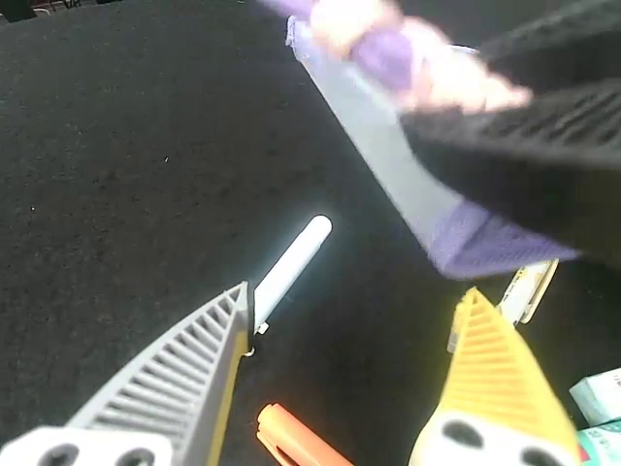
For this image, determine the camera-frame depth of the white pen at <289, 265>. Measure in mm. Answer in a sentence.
The depth is 225 mm.

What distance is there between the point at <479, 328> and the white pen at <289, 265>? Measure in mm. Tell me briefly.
Around 123 mm.

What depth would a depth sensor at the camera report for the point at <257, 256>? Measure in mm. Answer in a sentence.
It's about 232 mm away.

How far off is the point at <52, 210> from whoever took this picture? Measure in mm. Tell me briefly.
261 mm.

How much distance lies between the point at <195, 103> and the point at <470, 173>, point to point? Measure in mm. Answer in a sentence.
My estimate is 270 mm.

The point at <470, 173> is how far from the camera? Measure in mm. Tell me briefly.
Looks like 84 mm.

